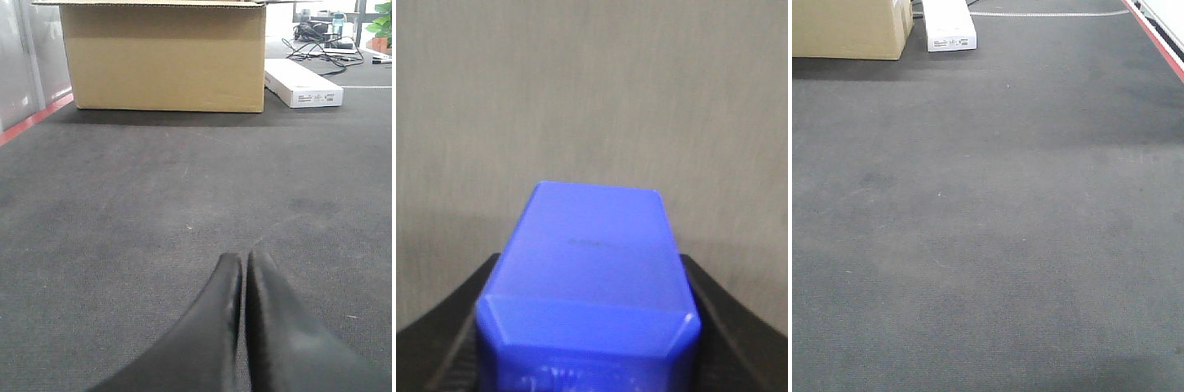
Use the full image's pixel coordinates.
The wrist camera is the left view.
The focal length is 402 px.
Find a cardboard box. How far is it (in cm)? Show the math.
Position in the image: (162, 56)
Opposite edges: (66, 56), (264, 56)
Size in the image = 264 - 66 = 198 px
Real size ~ 44.8 cm
Depth = focal length * real size / size in the image = 402 * 44.8 / 198 = 91.0 cm
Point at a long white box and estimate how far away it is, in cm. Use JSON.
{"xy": [304, 83], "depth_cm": 109.2}
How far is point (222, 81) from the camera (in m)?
0.946
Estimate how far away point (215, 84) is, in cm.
94.8
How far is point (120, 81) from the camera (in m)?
0.944
